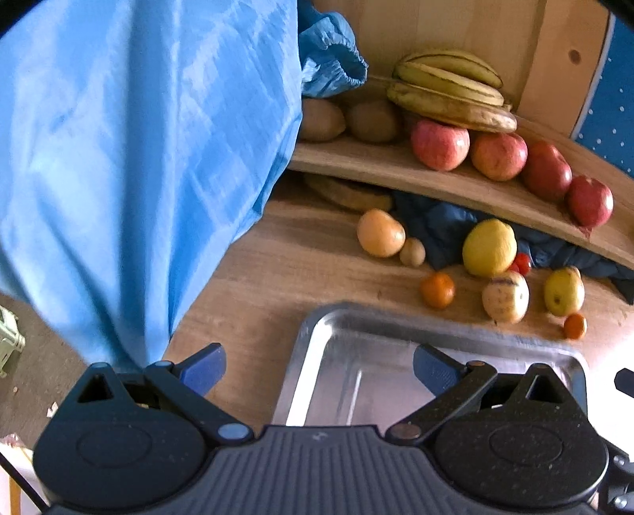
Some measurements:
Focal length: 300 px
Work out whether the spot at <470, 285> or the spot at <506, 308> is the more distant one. the spot at <470, 285>
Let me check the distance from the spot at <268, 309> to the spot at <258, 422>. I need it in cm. 9.9cm
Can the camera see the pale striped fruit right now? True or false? true
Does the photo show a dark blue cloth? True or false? true
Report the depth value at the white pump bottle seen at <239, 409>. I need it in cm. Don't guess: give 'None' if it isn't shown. None
